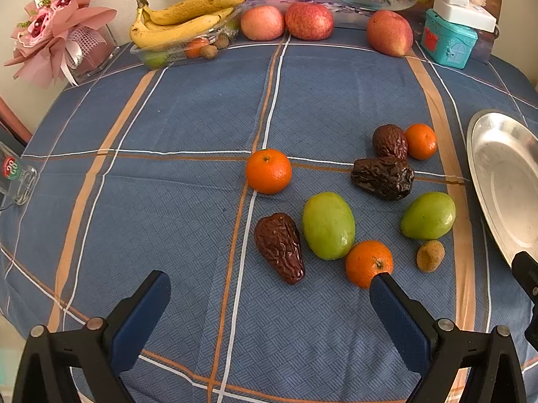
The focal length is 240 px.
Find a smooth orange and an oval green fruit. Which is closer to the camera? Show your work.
Smooth orange: pixel (269, 169), depth ≈ 19.0 cm
Oval green fruit: pixel (327, 217), depth ≈ 16.3 cm
Depths: 16.3 < 19.0
Closer to the camera: oval green fruit
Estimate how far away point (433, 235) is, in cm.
15.4
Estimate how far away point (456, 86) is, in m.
0.238
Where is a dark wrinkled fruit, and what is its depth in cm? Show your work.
Pixel: (278, 241)
Endpoints: (271, 215), (288, 283)
Apparent size = √((288 - 271)² + (283 - 215)²) = 70 px
Actual size ≈ 5.1 cm
Distance from the camera = focal length · actual size / apparent size = 240 · 5.1 / 70 = 17.5 cm
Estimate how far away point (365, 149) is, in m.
0.218
